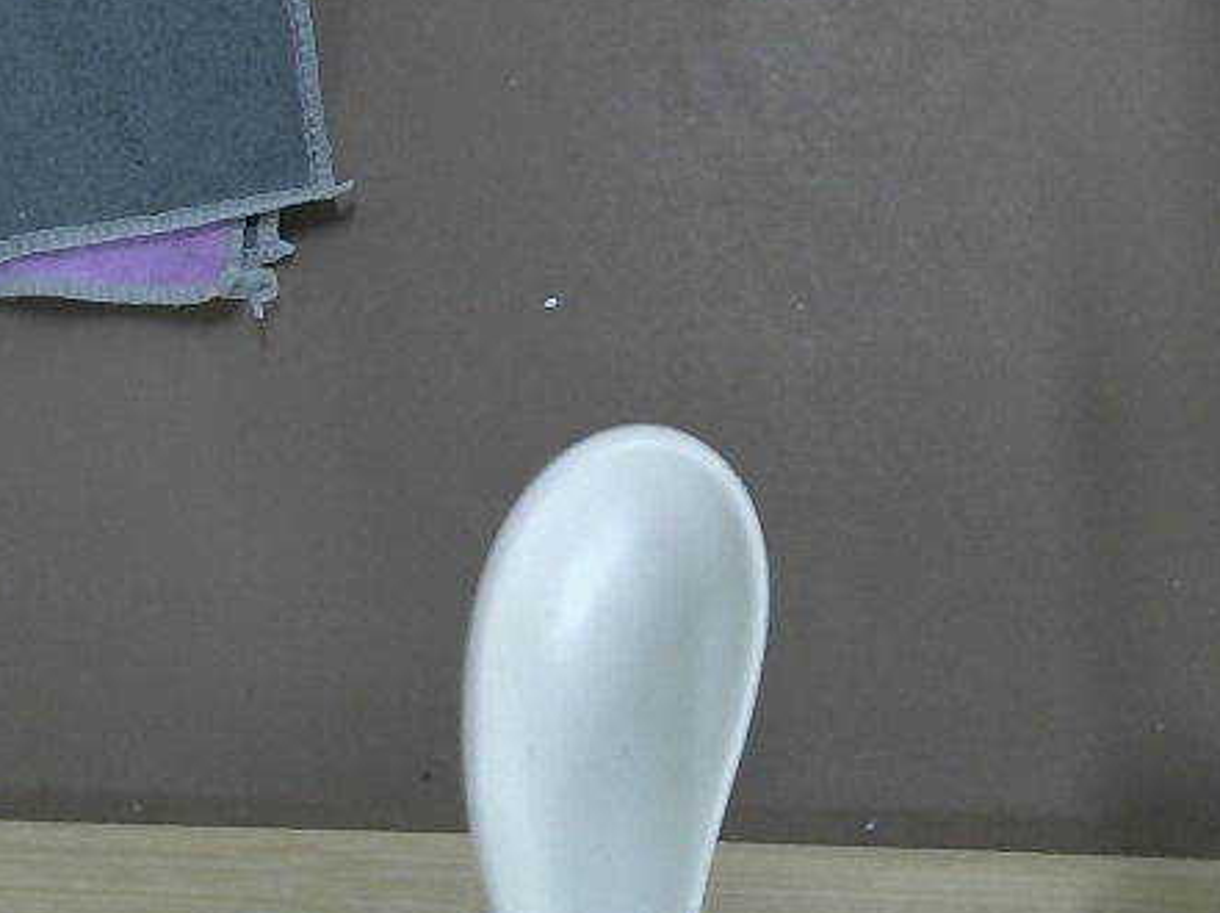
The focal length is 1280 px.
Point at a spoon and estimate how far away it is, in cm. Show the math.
Location: (615, 657)
Edges: (466, 778), (721, 818)
Size in the image = √((721 − 466)² + (818 − 778)²) = 258 px
True size ≈ 3.0 cm
Depth = focal length × true size ÷ size in the image = 1280 × 3.0 ÷ 258 = 14.9 cm
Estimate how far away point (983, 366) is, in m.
0.309
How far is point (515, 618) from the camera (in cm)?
15.4
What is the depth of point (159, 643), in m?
0.330
